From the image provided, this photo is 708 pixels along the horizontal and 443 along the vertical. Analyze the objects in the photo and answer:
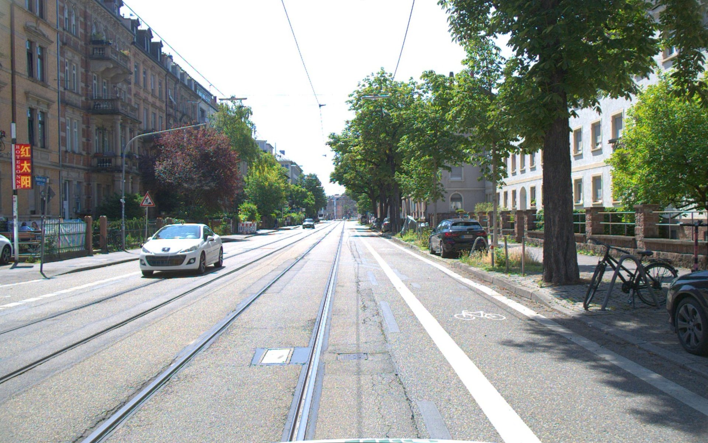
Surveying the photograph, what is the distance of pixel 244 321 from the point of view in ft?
27.9

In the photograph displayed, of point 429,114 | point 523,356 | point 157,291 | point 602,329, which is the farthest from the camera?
point 429,114

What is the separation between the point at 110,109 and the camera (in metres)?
40.7

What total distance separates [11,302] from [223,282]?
4275mm

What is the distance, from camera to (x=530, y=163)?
154 ft

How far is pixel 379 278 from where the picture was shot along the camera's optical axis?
14.3 meters

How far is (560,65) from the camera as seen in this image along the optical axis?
1170cm

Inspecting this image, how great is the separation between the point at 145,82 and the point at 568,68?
47.9 m

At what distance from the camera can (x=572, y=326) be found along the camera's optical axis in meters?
8.19

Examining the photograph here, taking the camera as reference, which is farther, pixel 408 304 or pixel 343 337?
pixel 408 304

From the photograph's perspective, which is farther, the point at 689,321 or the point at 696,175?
the point at 696,175

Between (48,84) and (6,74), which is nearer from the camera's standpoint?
(6,74)

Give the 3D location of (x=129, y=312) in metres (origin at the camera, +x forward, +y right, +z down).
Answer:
(9.40, -3.64, 1.42)

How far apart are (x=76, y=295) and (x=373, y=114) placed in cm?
4314

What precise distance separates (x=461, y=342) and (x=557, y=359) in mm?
1137

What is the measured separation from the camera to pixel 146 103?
172 ft

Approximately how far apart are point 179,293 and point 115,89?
38415 mm

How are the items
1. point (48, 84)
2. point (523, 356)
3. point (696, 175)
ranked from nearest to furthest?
1. point (523, 356)
2. point (696, 175)
3. point (48, 84)

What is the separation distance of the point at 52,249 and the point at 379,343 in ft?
66.3

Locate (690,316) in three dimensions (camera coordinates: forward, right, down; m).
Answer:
(6.70, 3.73, 1.06)

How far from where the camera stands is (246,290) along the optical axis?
1223 centimetres

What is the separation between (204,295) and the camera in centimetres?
1132

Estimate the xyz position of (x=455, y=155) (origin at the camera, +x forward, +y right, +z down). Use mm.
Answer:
(30681, 4964, -3074)
